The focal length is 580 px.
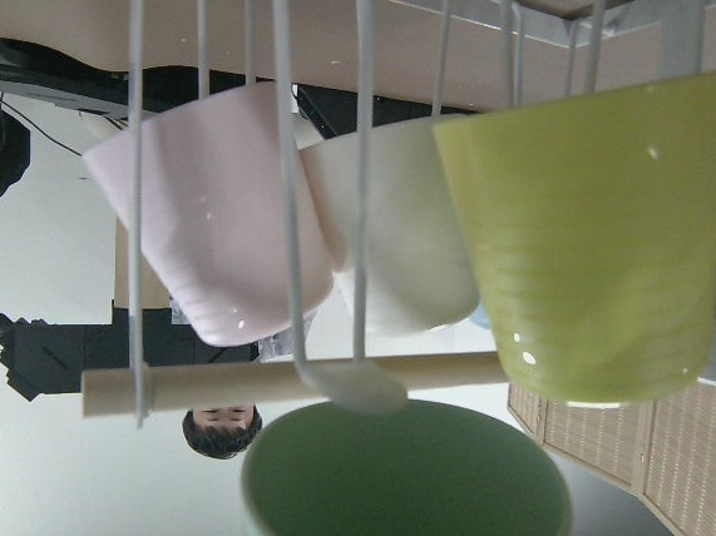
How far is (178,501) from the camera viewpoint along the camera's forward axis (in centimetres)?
239.2

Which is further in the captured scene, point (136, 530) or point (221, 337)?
point (136, 530)

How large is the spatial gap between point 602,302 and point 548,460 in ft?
0.135

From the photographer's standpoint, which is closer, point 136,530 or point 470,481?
point 470,481

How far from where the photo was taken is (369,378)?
15.9cm

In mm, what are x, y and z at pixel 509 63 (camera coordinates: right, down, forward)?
(43, -58, 167)

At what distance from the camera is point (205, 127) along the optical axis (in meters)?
0.184

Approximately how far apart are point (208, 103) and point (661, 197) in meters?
0.131

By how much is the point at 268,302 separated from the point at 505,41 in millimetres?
111

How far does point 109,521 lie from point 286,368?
2.530 meters

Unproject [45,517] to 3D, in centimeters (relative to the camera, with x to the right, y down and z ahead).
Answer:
(-121.4, 97.3, 222.5)

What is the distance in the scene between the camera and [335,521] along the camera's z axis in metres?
0.146

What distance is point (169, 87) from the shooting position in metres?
0.488

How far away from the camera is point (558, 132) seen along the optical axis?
0.135 metres

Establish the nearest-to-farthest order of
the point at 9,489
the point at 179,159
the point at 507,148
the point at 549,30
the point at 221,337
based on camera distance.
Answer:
the point at 507,148 < the point at 179,159 < the point at 221,337 < the point at 549,30 < the point at 9,489

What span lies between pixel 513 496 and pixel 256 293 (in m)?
0.104

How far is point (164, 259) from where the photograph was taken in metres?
0.199

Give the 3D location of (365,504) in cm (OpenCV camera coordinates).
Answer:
(0.2, 6.2, 15.3)

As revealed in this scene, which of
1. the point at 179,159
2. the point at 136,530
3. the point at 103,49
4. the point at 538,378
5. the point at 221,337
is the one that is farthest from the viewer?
the point at 136,530

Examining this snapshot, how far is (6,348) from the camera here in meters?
0.970

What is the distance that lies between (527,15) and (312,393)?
0.736 feet

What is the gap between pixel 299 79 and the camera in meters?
0.480
